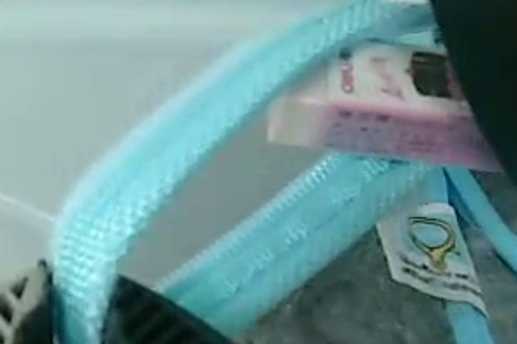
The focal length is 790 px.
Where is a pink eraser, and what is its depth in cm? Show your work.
Position in the image: (389, 101)
Opposite edges: (382, 155), (396, 44)
Size in pixels = sqrt((396 - 382)^2 + (155 - 44)^2) = 112 px
Physical size ≈ 1.7 cm
Depth = focal length * physical size / size in pixels = 790 * 1.7 / 112 = 12.0 cm
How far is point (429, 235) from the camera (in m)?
0.18
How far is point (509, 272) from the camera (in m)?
0.17
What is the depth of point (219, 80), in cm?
11.7
